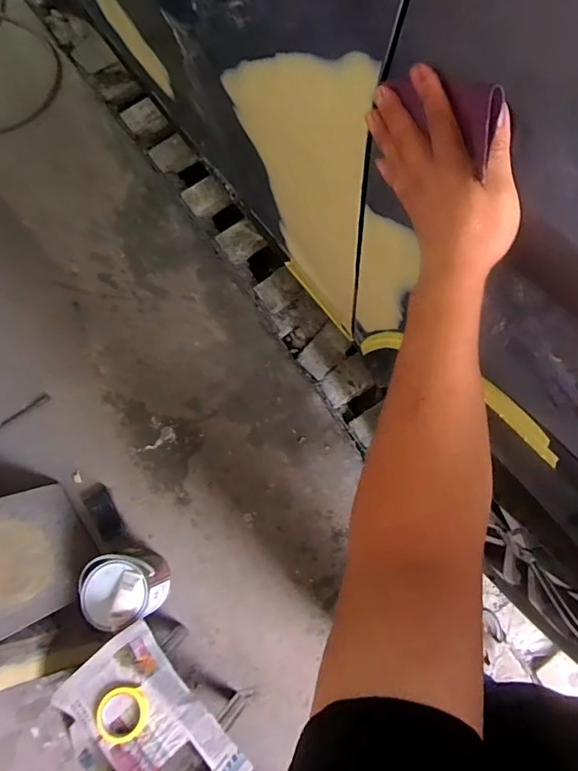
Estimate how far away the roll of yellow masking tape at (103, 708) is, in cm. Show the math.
Edges: (121, 685), (121, 745)
Real size ≈ 12.2 cm
Size in the image = 745 - 685 = 60 px
Focal length ≈ 460 px
Distance from the camera = focal length · real size / size in the image = 460 · 12.2 / 60 = 93.5 cm
